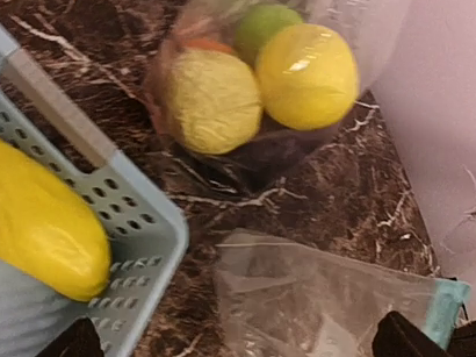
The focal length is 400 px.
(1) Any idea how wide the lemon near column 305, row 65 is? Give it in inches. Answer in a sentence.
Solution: The true width of the lemon near column 305, row 65 is 2.8 inches.
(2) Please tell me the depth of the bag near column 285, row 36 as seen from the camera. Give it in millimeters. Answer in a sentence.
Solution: The estimated depth of the bag near column 285, row 36 from the camera is 267 millimeters.
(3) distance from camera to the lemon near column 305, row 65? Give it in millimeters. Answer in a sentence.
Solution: From where the picture was taken, the lemon near column 305, row 65 is about 259 millimeters away.
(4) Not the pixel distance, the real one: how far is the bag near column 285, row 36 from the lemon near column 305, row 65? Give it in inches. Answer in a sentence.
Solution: From the bag near column 285, row 36 to the lemon near column 305, row 65 it is 1.0 inches.
